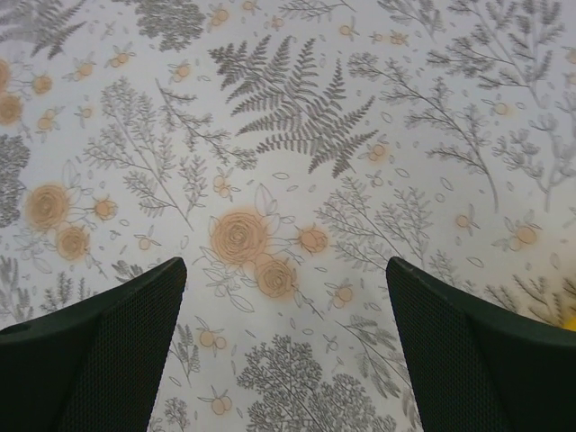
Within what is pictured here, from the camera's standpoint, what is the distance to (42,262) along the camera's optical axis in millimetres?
289

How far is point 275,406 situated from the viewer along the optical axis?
9.66 inches

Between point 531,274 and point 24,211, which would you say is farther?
point 24,211

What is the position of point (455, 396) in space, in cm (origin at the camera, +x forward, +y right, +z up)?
(8.8, 4.2, -4.5)

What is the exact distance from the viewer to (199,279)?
0.879 ft

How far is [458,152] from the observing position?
25.7 centimetres

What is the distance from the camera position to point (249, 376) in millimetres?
251

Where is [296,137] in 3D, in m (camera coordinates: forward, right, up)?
(0.276, 0.006, 0.065)

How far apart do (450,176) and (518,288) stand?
88mm

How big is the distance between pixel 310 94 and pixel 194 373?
0.754ft

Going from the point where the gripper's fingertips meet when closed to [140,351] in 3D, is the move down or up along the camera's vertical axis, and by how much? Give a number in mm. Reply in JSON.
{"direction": "down", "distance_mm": 20}

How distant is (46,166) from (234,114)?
0.172 meters

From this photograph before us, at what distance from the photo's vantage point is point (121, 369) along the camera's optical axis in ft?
0.307

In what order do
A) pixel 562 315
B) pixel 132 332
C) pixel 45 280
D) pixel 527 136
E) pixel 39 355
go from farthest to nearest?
pixel 45 280 > pixel 527 136 > pixel 562 315 > pixel 132 332 > pixel 39 355

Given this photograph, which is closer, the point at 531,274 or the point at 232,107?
the point at 531,274

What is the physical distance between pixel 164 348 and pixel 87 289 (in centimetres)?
19.4

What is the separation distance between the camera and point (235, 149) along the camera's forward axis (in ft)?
0.923

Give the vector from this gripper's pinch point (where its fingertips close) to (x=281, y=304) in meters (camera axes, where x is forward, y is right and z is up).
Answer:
(0.107, -0.004, -0.042)

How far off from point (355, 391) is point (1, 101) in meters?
0.393

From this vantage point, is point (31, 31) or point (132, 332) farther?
point (31, 31)

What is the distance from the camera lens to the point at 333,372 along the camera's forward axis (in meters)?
0.244

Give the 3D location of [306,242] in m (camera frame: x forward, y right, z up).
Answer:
(0.261, 0.013, -0.017)

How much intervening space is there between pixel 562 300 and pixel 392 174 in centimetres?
13.9

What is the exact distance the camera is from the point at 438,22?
27.6 cm

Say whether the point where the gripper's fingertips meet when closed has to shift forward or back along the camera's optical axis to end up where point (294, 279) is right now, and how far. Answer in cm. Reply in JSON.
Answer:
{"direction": "forward", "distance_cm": 10.9}

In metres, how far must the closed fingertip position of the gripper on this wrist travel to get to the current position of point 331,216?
0.120

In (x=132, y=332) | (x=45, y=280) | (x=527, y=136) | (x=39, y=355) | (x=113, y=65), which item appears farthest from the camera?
(x=113, y=65)
